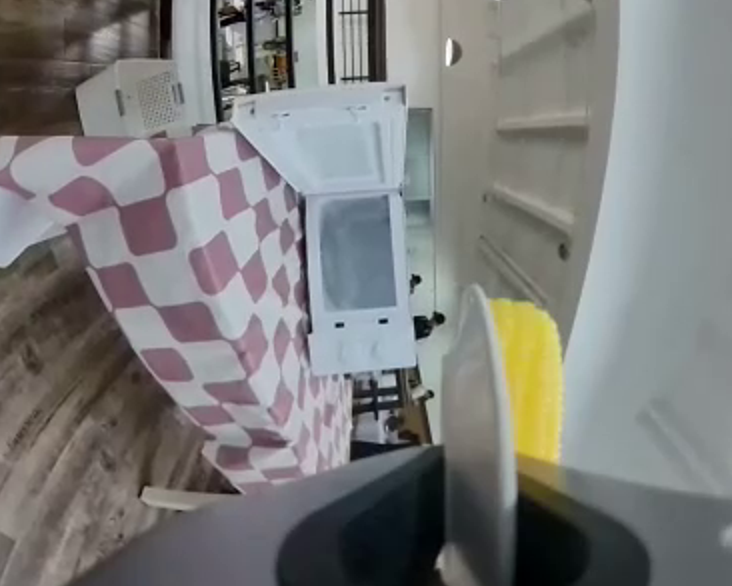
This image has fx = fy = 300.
Q1. Where along the depth axis is the spot at pixel (299, 169), counting from the camera? (in cm) Digits only.
A1. 59

Q2. Where along the depth axis is the spot at pixel (341, 343), counting from the camera? (in cm) Digits only.
A2. 69

Q3. Where along the depth axis is the spot at pixel (429, 241), counting from the camera? (in cm) Digits only.
A3. 612

Q4. Where along the depth axis is the spot at pixel (621, 315), counting from the camera? (in cm) Digits only.
A4. 167

Q5. Where along the depth axis is the spot at pixel (571, 421), counting from the camera? (in cm) Digits only.
A5. 222

